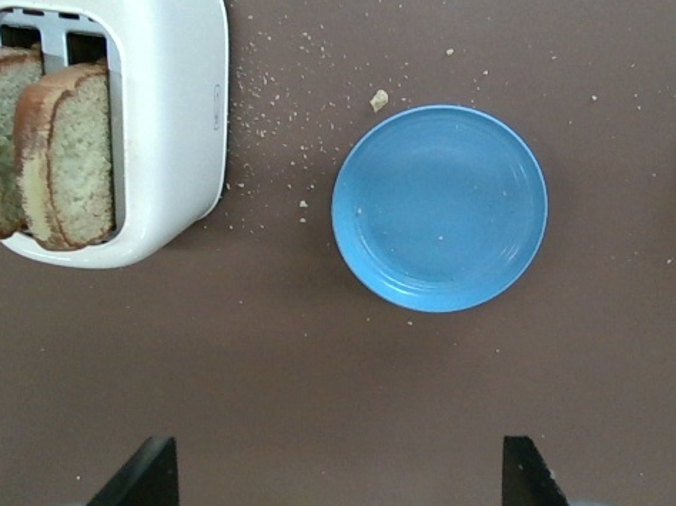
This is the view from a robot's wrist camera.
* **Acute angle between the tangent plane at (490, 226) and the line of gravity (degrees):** 83
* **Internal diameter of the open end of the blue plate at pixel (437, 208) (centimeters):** 18.4
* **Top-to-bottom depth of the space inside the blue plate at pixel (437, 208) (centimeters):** 1.8
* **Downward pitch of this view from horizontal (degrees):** 69
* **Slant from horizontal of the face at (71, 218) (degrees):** 86
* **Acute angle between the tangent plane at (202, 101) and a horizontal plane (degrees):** 89
